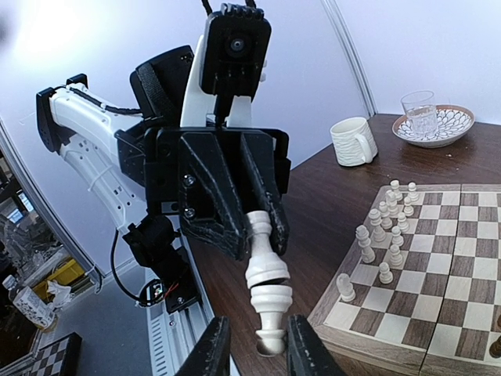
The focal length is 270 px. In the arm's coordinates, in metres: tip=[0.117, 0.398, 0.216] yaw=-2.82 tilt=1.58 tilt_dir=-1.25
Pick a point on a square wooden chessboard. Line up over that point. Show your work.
Square wooden chessboard: pixel (427, 323)
Where the gripper would land: (258, 328)
Offset right in the image ~ 0.098 m
Offset up in the image ~ 0.067 m
Image right, in the arm's axes = (cos(yaw), sin(yaw)) = (cos(-2.82), sin(-2.82)) = (-0.949, -0.316)
Image up, in the arm's axes = (-sin(yaw), cos(yaw)) = (0.316, -0.949)
Move = offset right * image right + offset up * image up = 0.098 * (-0.949, -0.316) + 0.067 * (0.316, -0.949) = (-0.072, -0.095) m
Goal = tip + move = (0.117, 0.398) + (-0.072, -0.095) = (0.045, 0.303) m
Length of the move = sqrt((-0.072)**2 + (-0.095)**2) = 0.119 m
Already lined up (within 0.02 m)? 0.119 >= 0.02, so no
